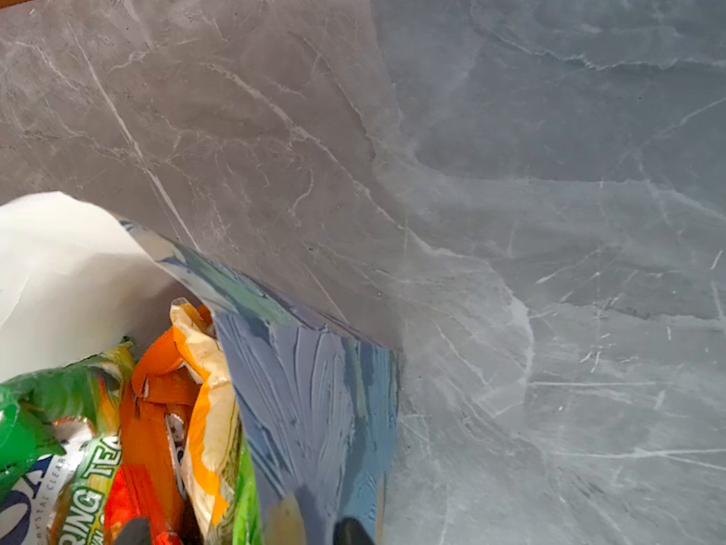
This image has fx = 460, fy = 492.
**Which is closest to the camera between the spot at 564,43 and the spot at 450,438? Use a full sentence.**
Depth-wise, of the spot at 564,43 and the spot at 450,438, the nearer is the spot at 450,438.

**dist the spot at 450,438 to the spot at 56,60 in centimetres? Use a full sentence.**
Taking depth into account, the spot at 450,438 and the spot at 56,60 are 56.5 centimeters apart.

**If you measured straight from the spot at 163,82 to the spot at 543,143 with a ruler, what would you get in centimetres? Use a full sentence.**
The distance separating the spot at 163,82 and the spot at 543,143 is roughly 35.2 centimeters.

**Depth estimate for the spot at 543,143, please. [centimetres] Use a full sentence.**
The spot at 543,143 sits 37.0 centimeters from the camera.

